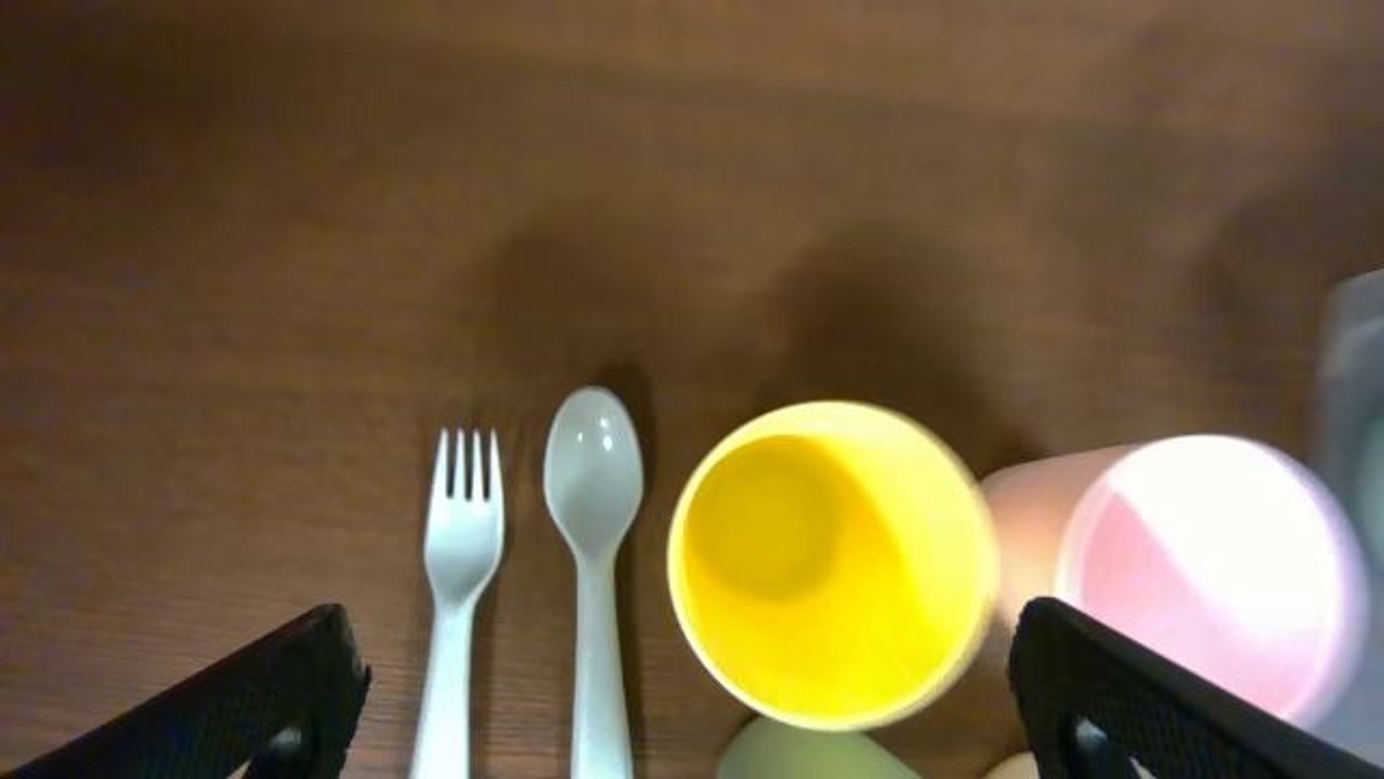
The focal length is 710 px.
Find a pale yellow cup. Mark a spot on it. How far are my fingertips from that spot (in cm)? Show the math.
Where the fingertips would meet: pixel (688, 640), depth ≈ 9.5 cm
Pale yellow cup: pixel (833, 561), depth ≈ 24.3 cm
Forward = object depth − fingertip depth = 24.3 − 9.5 = 14.8 cm
Right of the fingertips ≈ 4.9 cm
Down from the fingertips ≈ 2.5 cm
Total distance = √(forward² + right² + down²) = √(14.8² + 4.9² + 2.5²) = 15.8 cm
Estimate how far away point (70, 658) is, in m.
0.227
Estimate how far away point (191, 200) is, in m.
0.242
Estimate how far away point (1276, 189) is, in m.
0.276
